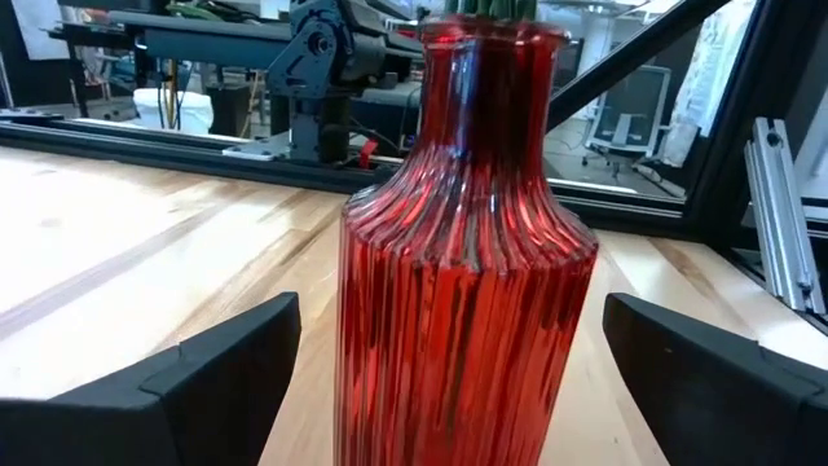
Input: tell me up or down in the wrist image to point at the red ribbed vase at (467, 271)
Reply in plain English.
Output: To line up on the red ribbed vase at (467, 271), the camera view shows the gripper should go up.
